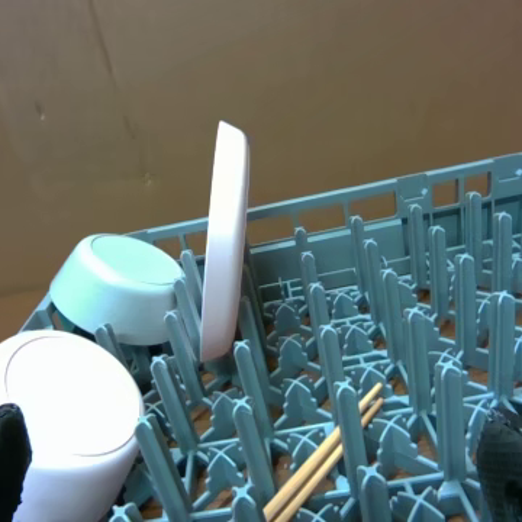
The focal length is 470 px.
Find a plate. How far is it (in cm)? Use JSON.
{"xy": [225, 239], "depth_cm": 29.2}
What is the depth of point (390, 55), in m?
0.53
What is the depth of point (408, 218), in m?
0.47
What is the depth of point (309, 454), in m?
0.29
